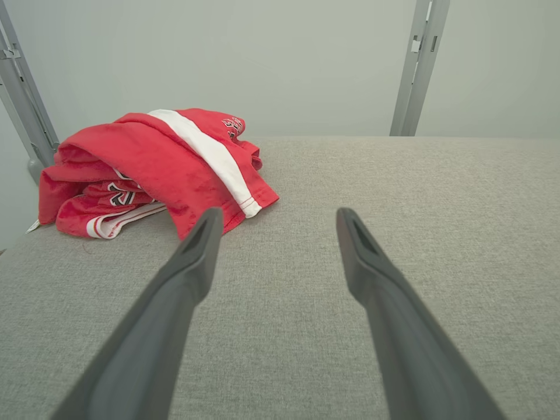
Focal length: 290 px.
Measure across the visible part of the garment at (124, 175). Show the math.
True size ≈ 22.9 cm
Endpoints: (40, 178), (257, 171)
Apparent size = sqrt((257 - 40)^2 + (178 - 171)^2) = 217 px
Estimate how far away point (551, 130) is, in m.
0.78
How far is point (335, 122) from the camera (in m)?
0.79
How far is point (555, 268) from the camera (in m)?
0.23
